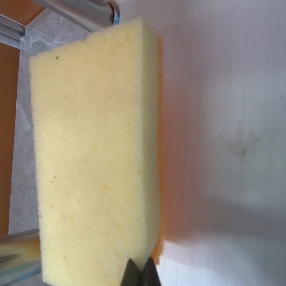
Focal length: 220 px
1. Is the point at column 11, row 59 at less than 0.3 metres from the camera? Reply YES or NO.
NO.
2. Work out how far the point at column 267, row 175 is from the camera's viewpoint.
About 0.096 metres.
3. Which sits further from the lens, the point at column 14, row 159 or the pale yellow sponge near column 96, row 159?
The point at column 14, row 159.
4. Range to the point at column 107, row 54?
About 0.094 metres.
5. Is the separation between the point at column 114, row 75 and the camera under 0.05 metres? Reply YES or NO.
NO.
